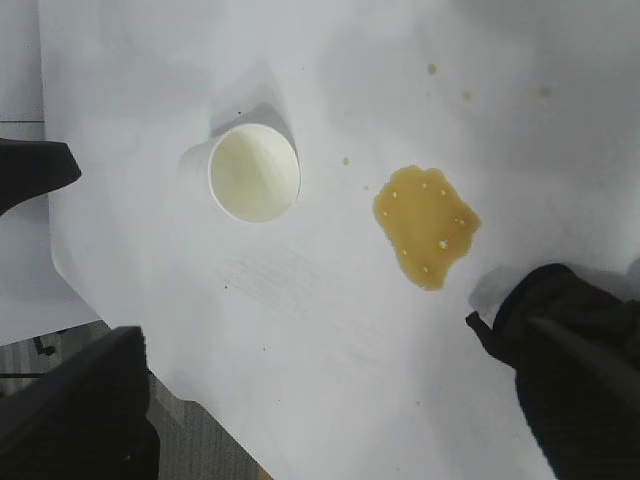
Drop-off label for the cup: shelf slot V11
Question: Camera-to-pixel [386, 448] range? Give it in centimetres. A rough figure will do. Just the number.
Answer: 35

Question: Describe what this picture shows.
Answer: A white table seen from above holds an open cup, a brownish-yellow spill with a few small drops nearby, and a dark object at the right, with black gripper parts at the edges of the view.

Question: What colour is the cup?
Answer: The cup is white.

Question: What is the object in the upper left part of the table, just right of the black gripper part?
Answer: A white cup

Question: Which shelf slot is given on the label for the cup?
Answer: The label gives shelf slot V11.

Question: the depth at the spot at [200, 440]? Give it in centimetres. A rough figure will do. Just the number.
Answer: 193

